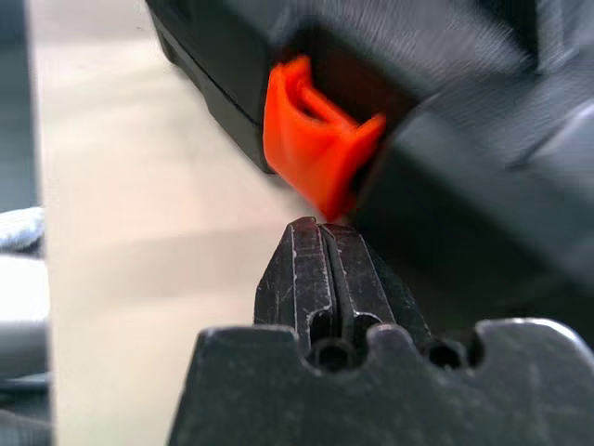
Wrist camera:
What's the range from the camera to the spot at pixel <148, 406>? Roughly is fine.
about 4in

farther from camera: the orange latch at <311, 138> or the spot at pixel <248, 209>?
the spot at pixel <248, 209>

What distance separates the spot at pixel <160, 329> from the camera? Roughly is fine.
about 4in

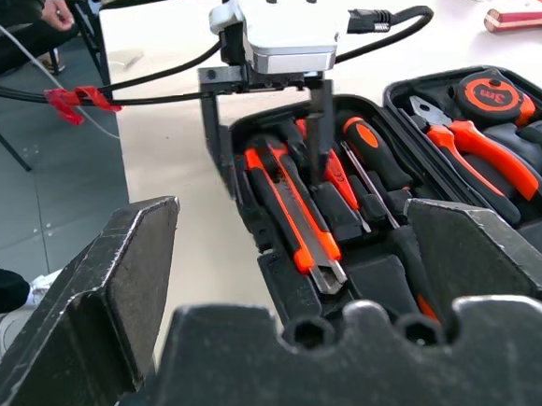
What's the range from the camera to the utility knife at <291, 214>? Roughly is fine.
about 10in

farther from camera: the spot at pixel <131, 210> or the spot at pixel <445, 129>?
the spot at pixel <445, 129>

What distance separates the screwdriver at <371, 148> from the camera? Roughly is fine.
about 11in

